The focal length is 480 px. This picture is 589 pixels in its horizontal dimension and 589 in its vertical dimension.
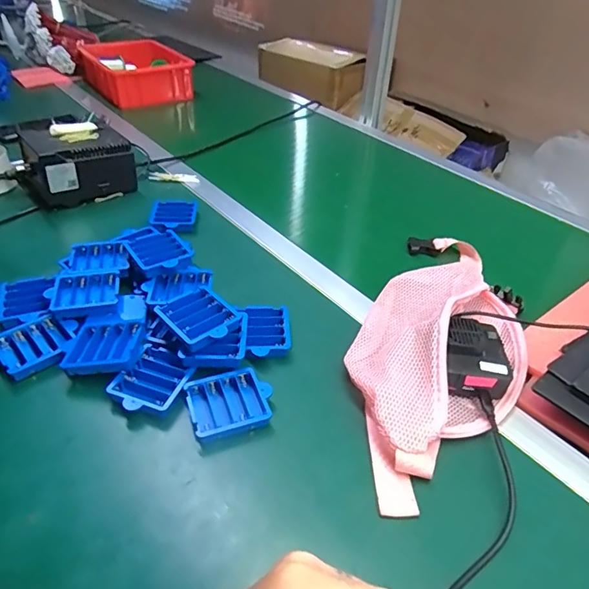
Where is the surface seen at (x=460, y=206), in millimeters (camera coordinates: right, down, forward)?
(400, -212, 1147)

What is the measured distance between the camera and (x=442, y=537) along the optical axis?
0.367 m

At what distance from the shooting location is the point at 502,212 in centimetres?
112.2

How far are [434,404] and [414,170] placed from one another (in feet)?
2.689

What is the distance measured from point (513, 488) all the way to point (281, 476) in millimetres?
194

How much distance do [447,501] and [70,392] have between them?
35.3 cm

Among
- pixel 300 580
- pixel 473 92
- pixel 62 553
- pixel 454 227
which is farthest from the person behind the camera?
pixel 473 92

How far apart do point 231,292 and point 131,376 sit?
0.232 meters

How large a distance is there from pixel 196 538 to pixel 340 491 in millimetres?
119

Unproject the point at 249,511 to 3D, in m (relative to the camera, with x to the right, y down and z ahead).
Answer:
(-0.036, 0.172, 0.378)

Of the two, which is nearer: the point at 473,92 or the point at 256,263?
the point at 256,263

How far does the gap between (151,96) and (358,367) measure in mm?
847

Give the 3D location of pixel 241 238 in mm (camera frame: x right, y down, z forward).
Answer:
(-77, -81, 695)

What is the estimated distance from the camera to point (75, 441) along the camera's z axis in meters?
0.417

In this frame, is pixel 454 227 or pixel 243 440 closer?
pixel 243 440

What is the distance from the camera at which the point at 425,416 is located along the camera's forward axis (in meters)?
0.419

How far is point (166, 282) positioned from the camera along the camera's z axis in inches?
21.70

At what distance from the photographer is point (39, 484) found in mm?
386

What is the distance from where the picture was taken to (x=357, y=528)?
370 millimetres

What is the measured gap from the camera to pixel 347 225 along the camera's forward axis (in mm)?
1299

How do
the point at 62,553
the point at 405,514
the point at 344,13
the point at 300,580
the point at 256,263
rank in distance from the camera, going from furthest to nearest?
the point at 344,13
the point at 256,263
the point at 405,514
the point at 62,553
the point at 300,580

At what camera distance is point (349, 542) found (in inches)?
14.23

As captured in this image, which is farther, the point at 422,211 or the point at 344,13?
the point at 344,13
